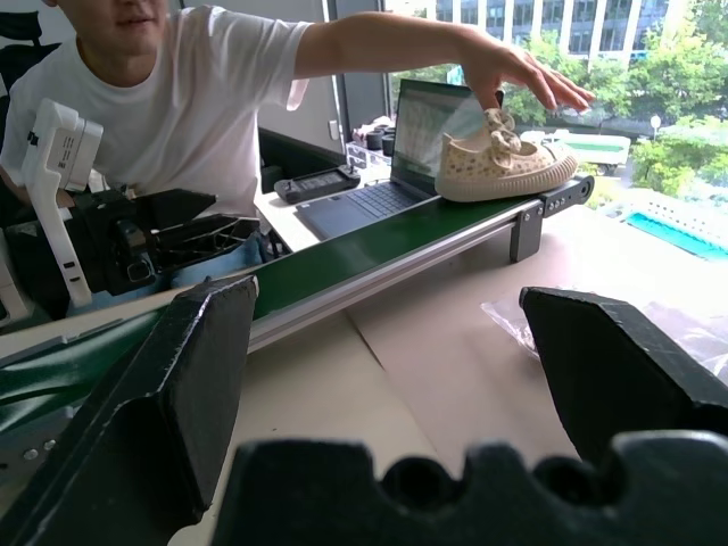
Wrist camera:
1. Please identify which of pixel (124, 422) and pixel (445, 423) is nearest the camera.
pixel (124, 422)
2. Checking: how far is pixel (346, 371) from my camera right now (inches)?
15.7 inches
3. How much farther from the camera is pixel (346, 68) than pixel (104, 287) (inches)?
16.2 inches
4. camera to pixel (620, 347) distance pls
In inches, please.
2.7 inches
5. Pixel (346, 371) is how far from pixel (620, 347) (inches)?
13.4 inches
